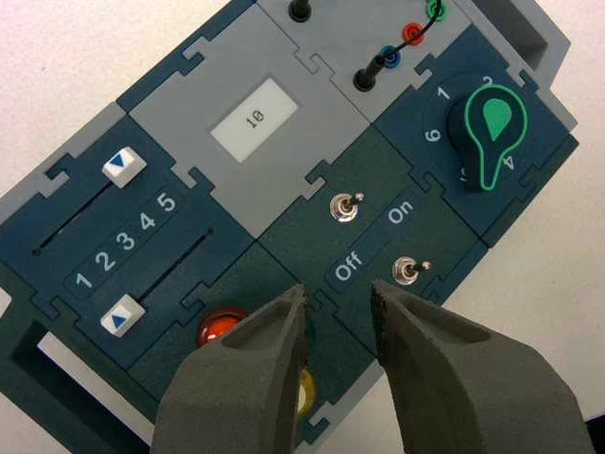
Find a knob and give the pixel. If it isn't there, say "unknown".

column 492, row 128

